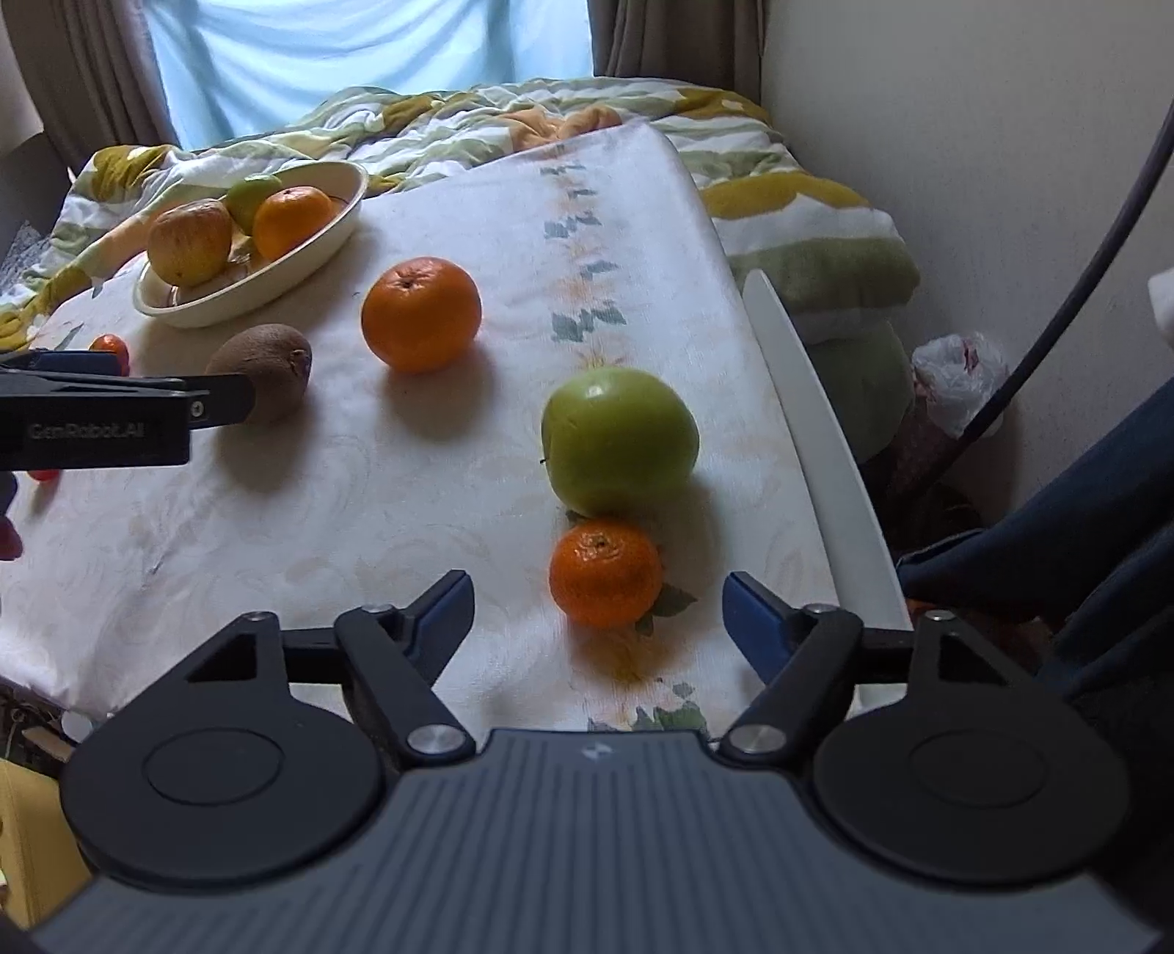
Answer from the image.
Input: After a 180-degree roll of the camera about its lens axis, is the large orange at [422, 312] pictured to the left or right of the green apple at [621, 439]?
Output: Right
Input: If the green apple and the brown fruit at [275, 356] swapped places, on which side of the brown fruit at [275, 356] would the green apple then be in the image, left or right?
Output: Left
Input: Is a small rightward camera yaw a good way to centre the brown fruit at [275, 356]?
Output: No
